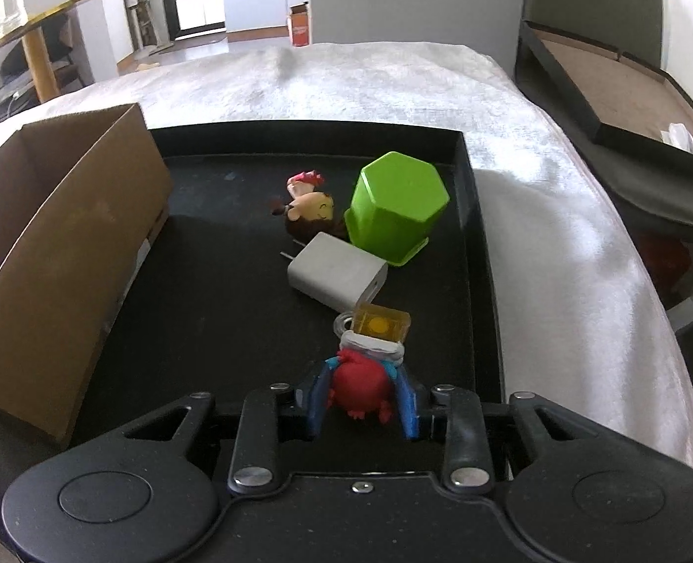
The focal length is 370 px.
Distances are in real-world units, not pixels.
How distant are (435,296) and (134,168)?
7.39 inches

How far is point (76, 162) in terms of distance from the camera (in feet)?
0.684

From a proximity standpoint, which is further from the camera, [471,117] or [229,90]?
[229,90]

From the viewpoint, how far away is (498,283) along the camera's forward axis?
195 mm

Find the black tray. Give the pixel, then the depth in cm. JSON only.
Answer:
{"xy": [234, 332], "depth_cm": 18.7}

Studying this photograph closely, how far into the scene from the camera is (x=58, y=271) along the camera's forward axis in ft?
0.437

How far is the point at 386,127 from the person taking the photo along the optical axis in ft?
0.841

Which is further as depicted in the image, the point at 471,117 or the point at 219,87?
the point at 219,87

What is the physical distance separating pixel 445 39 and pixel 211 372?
58.87 inches

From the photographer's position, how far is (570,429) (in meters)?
0.069

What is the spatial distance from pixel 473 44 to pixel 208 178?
4.610 ft

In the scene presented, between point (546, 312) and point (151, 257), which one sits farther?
point (151, 257)

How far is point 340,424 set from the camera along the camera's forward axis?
0.512 feet

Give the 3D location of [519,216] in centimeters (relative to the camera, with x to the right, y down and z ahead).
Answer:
(11.8, -4.5, 23.1)

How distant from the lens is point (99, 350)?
0.175 meters

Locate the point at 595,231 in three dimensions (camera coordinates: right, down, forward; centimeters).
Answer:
(17.4, -3.6, 21.6)

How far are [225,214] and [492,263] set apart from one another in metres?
0.177

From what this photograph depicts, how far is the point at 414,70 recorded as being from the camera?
422 millimetres
